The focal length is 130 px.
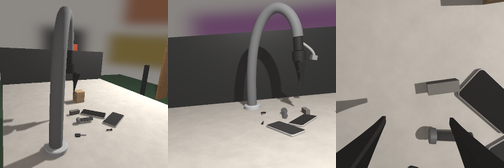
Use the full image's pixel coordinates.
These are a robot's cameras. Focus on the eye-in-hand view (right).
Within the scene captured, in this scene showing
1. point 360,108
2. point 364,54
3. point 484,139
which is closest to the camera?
point 364,54

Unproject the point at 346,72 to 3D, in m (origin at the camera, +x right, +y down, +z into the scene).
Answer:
(-0.140, -0.022, 0.246)

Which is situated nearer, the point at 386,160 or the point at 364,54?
the point at 364,54

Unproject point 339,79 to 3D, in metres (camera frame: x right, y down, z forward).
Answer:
(-0.157, -0.008, 0.248)

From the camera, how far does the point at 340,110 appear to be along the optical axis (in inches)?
10.29

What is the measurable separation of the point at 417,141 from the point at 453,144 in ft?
0.261

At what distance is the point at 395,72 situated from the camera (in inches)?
9.79

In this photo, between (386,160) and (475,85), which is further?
(386,160)

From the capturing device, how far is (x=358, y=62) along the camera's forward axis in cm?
24.3

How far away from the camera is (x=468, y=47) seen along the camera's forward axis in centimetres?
24.3

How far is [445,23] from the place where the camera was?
0.233 m

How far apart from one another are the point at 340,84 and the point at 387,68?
98mm

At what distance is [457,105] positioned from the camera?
0.267m

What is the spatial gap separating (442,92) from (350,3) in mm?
223

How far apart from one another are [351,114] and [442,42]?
9.14 inches

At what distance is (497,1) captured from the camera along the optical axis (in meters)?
0.224

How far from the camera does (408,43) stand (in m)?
0.238
